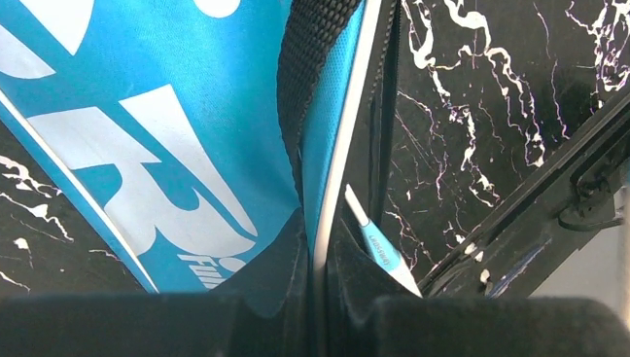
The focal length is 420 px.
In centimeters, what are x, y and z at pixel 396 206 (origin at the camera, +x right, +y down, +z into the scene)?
(6.4, 2.2, 33.3)

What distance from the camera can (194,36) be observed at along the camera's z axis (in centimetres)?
20.1

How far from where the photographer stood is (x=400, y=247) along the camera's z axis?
0.352 metres

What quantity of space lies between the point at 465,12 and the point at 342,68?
0.773 ft

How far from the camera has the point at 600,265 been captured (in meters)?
0.527

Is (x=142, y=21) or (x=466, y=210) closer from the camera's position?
(x=142, y=21)

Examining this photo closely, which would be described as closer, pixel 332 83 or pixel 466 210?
pixel 332 83

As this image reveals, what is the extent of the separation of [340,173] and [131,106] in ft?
0.497

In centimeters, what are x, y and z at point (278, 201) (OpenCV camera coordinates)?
(-2.2, 1.4, 25.5)

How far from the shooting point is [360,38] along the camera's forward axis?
0.294 ft

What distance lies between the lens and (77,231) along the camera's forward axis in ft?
0.775

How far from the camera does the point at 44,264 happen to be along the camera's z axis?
9.28 inches

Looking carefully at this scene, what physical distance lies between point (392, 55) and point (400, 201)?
11.5cm

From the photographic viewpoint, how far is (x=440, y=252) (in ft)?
1.243

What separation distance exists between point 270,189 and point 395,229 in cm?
13.3

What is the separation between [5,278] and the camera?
0.230 m
